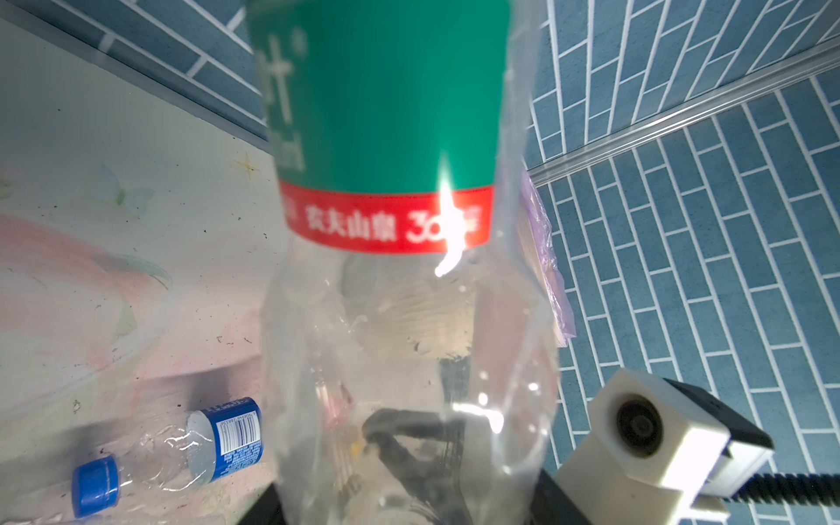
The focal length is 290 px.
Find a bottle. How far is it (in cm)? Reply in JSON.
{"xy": [197, 451], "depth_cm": 22.9}
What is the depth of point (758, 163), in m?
0.52
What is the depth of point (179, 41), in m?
0.30
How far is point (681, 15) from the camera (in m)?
0.38
